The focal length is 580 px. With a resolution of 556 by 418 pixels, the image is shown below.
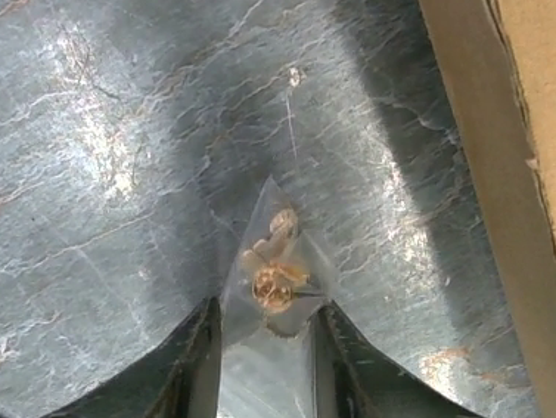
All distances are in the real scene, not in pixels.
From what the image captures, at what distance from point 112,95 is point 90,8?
0.061 feet

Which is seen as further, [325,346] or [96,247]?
[96,247]

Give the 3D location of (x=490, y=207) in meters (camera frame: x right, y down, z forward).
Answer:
(0.049, 0.000, 0.133)

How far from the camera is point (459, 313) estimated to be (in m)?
0.156

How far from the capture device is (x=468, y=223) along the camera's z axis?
148 millimetres

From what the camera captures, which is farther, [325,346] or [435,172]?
[435,172]

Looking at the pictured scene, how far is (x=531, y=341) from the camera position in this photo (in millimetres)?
145

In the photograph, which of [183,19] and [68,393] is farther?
[68,393]

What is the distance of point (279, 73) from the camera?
133 millimetres

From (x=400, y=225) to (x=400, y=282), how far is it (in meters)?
0.016

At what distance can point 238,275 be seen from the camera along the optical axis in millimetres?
147

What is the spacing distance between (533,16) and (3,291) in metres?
0.140

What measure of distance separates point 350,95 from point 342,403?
7.4cm

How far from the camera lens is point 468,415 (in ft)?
0.253

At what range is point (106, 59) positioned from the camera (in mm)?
129

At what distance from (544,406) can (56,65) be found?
0.153m

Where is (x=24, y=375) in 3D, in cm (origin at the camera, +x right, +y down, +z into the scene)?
(-6.8, 4.5, 15.2)

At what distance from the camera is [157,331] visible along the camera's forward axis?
0.151m

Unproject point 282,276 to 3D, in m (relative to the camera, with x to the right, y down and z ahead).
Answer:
(0.001, 0.017, 0.145)

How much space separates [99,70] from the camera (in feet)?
0.426

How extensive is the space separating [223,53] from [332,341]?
0.220 feet
